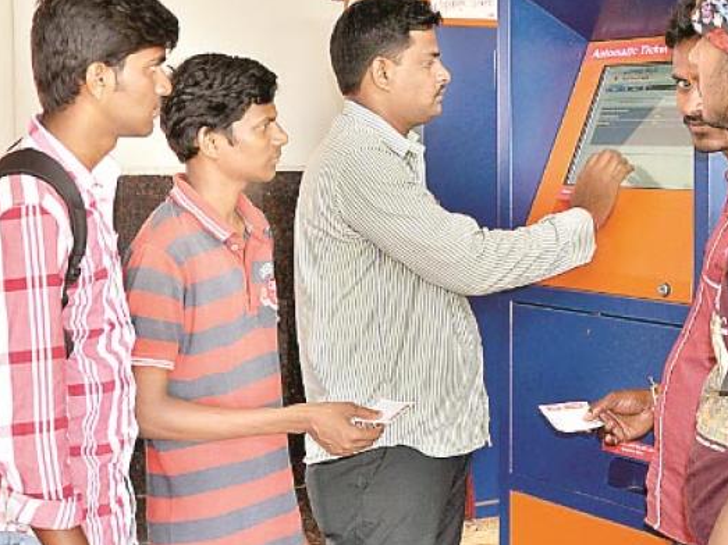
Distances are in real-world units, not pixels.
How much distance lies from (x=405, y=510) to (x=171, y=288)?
0.70 m

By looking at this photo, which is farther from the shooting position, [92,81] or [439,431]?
[439,431]

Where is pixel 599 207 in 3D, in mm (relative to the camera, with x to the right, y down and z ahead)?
(456, -128, 2519)

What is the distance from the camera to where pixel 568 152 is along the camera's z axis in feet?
8.84

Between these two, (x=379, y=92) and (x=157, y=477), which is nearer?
(x=157, y=477)

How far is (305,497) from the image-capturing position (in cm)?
500

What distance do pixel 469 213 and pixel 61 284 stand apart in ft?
8.45

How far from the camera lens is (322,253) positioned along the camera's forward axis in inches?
103

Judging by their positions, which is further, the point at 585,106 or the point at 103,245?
the point at 585,106

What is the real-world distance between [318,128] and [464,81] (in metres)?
1.00

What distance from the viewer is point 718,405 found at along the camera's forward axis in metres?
1.56

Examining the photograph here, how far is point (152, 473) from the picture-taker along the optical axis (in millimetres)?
2220

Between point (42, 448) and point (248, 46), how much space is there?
348 cm

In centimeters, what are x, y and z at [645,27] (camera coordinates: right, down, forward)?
(57, -50, 261)

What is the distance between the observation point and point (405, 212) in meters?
2.46

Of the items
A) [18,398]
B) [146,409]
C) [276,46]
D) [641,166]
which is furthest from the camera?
[276,46]

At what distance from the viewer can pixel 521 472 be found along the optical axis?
2807mm

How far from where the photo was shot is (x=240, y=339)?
2.24 m

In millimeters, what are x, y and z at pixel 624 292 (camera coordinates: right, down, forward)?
(502, 37, 2524)

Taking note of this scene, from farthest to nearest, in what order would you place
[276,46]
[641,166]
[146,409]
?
[276,46] → [641,166] → [146,409]

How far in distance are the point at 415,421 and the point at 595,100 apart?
767 millimetres

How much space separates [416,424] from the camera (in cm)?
252

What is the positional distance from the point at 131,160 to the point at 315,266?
2.39m
